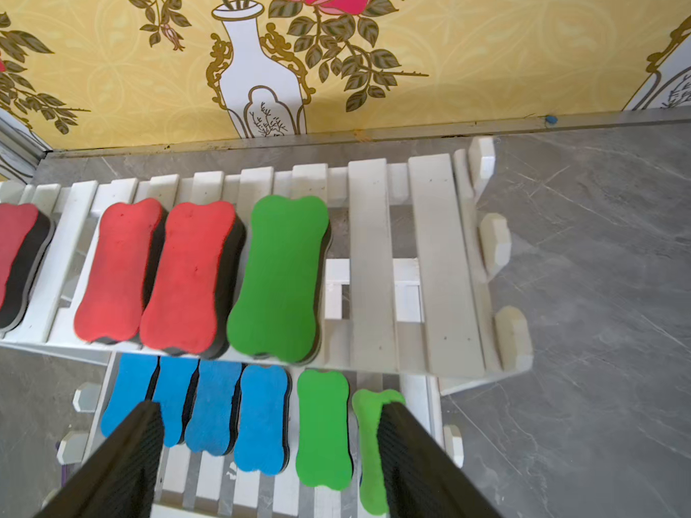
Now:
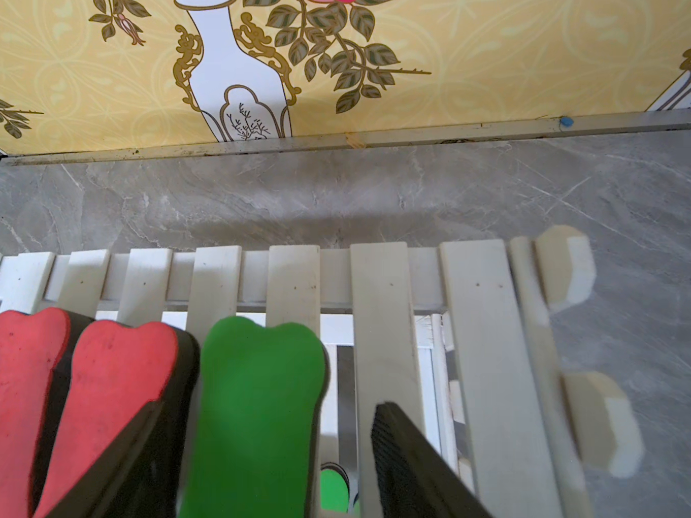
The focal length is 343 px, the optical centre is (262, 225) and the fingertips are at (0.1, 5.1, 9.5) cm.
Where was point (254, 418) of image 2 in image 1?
[284, 250]
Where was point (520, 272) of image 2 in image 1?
[458, 171]
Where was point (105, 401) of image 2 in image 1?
[189, 244]
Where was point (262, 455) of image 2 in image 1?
[290, 268]
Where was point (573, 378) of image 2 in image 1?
[483, 224]
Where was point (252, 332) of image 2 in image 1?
[282, 203]
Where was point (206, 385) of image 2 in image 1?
[252, 241]
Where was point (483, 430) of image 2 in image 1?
[429, 260]
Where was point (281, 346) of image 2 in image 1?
[301, 209]
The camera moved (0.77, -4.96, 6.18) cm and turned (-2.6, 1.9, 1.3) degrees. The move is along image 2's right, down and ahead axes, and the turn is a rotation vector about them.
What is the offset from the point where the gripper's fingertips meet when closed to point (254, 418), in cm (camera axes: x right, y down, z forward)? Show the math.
Match in image 1: (284, 250)
Lens distortion: small
Corrected for the turn = (284, 250) rotated by (2.6, -1.9, -1.3) degrees = (273, 234)
Shift in y = 234 - 418 = -184 px
Pixels from centre = 234 - 225 = 9 px
Depth = (focal length * move down - pixels from centre * move ahead) / shift = (343 * (-4.96) - 9 * 6.18) / (-184) = (-1701.28 - 55.62) / (-184) = -1756.9 / (-184) = 9.5 cm
Right of the camera ≈ -0.2 cm
Down from the camera ≈ 5.0 cm
Offset = (right, down, depth) - fingertips = (-0.2, 5.0, 9.5) - (0.1, 5.1, 9.5) = (-0.3, -0.1, 0.0) cm
Would the fingertips close on that exact spot? yes
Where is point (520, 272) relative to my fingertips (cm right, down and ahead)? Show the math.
Match in image 1: (458, 171)
Lens distortion: small
Corrected for the turn = (458, 171) rotated by (2.6, -1.9, -1.3) degrees = (443, 152)
Shift in y = 152 - 272 = -120 px
Pixels from centre = 152 - 225 = -73 px
Depth = (focal length * move down - pixels from centre * move ahead) / shift = (343 * (-4.96) - (-73) * 6.18) / (-120) = (-1701.28 - (-451.14)) / (-120) = -1250.14 / (-120) = 10.4 cm
Right of the camera = (x - centre x) * depth / focal length = (520 - 262) * 10.4 / 343 = 7.8 cm
Down from the camera = (y - centre y) * depth / focal length = (272 - 225) * 10.4 / 343 = 1.4 cm
Offset = (right, down, depth) - fingertips = (7.8, 1.4, 10.4) - (0.1, 5.1, 9.5) = (7.7, -3.7, 0.9) cm
Would the fingertips close on that exact spot? no
